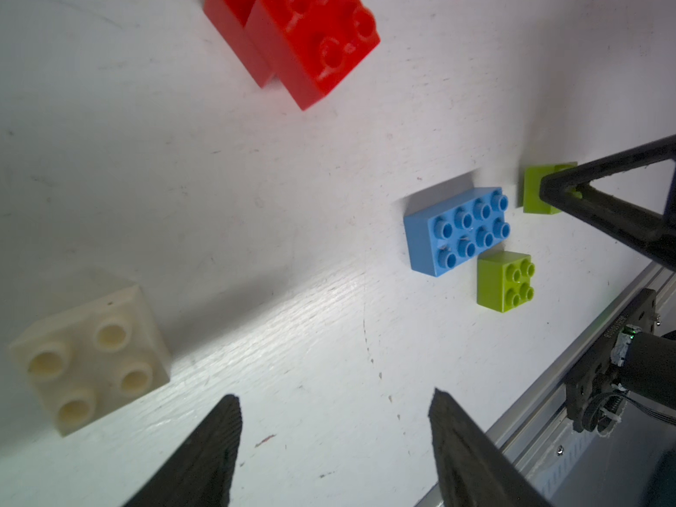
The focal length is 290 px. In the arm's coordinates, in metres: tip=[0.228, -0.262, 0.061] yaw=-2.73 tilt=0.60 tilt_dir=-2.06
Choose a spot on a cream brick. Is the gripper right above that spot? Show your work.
Cream brick: at (91, 360)
Spot straight below the gripper: (288, 344)
Gap right in the image ≈ -0.069 m
Gap up in the image ≈ 0.018 m (measured in the arm's xy plane; from this camera angle, the point appears below the landing spot)
Image right, in the arm's axes = (cos(yaw), sin(yaw)) = (cos(-2.73), sin(-2.73)) = (-0.916, -0.400)
Image up, in the arm's axes = (-sin(yaw), cos(yaw)) = (0.400, -0.916)
Move = gap right × image right + gap up × image up = -0.069 × (-0.916, -0.400) + 0.018 × (0.400, -0.916) = (0.070, 0.011) m
Goal = tip + move = (0.228, -0.262) + (0.070, 0.011) = (0.298, -0.251) m
Length of the move = √(0.070² + 0.011²) = 0.071 m
Lined up (within 0.02 m)? 0.071 ≥ 0.02, so no
